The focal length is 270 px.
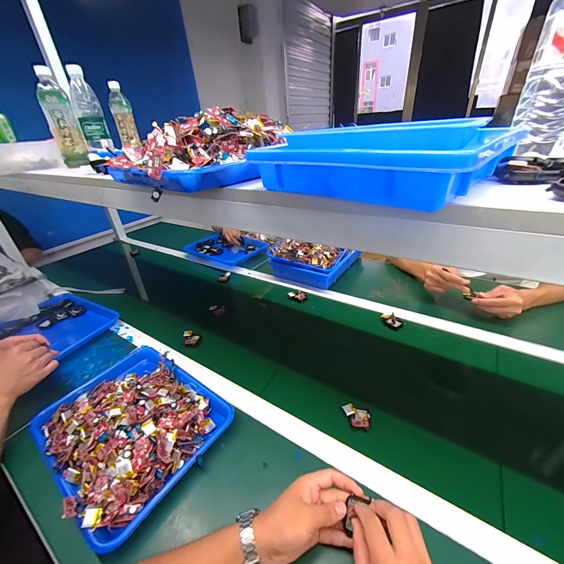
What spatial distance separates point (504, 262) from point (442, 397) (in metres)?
0.813

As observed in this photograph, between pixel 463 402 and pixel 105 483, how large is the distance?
36.52 inches

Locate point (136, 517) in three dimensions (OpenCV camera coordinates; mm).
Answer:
(-201, 327, 371)

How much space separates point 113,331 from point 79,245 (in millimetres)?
1363

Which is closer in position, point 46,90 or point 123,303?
point 46,90

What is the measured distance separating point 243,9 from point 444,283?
8.515ft

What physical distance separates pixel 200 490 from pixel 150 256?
1111mm

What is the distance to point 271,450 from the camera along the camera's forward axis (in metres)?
0.452

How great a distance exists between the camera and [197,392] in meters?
0.552

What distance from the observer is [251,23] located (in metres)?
2.140

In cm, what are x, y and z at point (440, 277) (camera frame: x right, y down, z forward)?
(42.4, -1.2, 71.9)

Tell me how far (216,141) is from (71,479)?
547mm

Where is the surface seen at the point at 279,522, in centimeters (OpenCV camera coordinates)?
(-0.3, 29.0, 32.3)

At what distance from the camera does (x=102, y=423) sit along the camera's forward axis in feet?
1.466

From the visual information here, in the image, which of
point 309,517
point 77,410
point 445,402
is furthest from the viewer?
point 445,402

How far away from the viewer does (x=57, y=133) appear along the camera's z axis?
643mm

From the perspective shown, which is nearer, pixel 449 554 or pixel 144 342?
pixel 449 554

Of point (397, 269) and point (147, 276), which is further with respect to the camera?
point (147, 276)

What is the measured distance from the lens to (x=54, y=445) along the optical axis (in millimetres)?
451

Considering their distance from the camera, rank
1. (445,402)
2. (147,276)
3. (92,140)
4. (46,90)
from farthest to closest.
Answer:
(147,276)
(445,402)
(92,140)
(46,90)

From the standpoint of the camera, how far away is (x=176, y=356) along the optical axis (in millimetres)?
627

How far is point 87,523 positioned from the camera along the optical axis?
0.363 m

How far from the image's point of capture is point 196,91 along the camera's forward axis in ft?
6.682
